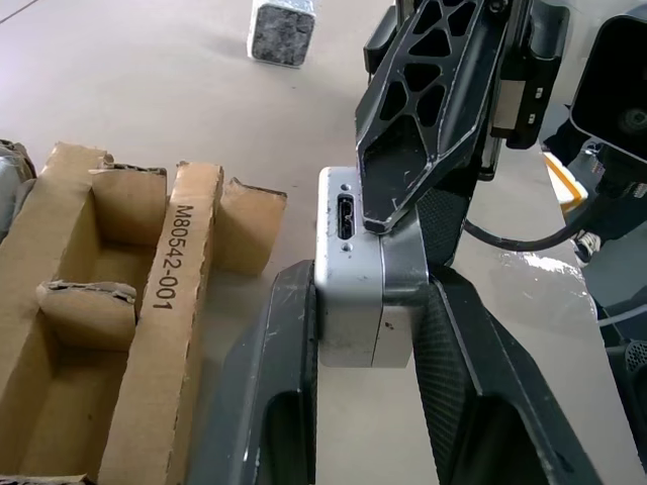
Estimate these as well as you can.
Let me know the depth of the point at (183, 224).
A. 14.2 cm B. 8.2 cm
A. 14.2 cm

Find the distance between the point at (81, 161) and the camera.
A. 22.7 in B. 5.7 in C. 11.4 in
B. 5.7 in

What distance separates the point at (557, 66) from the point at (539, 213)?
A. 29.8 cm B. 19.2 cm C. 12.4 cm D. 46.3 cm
B. 19.2 cm

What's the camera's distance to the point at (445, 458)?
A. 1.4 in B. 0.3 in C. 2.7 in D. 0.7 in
C. 2.7 in

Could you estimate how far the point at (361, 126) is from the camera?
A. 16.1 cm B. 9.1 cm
B. 9.1 cm

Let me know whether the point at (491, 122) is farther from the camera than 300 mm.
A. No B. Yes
A. No

